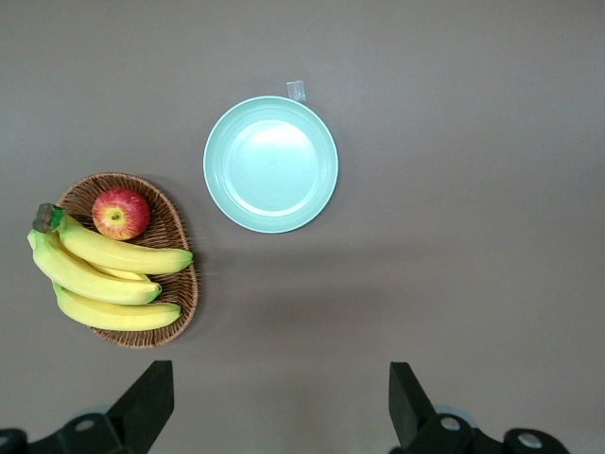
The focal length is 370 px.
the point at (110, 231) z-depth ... 50.9cm
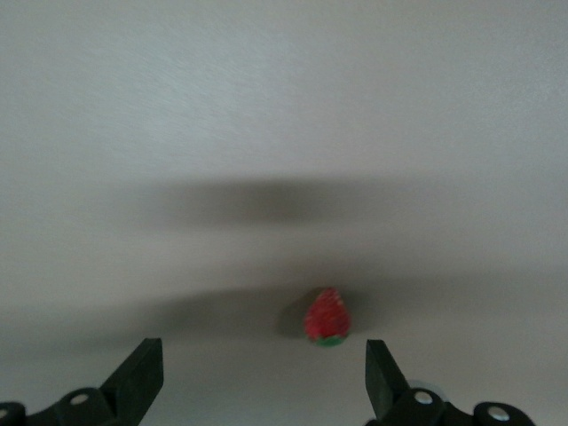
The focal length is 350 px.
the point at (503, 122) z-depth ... 22.9cm
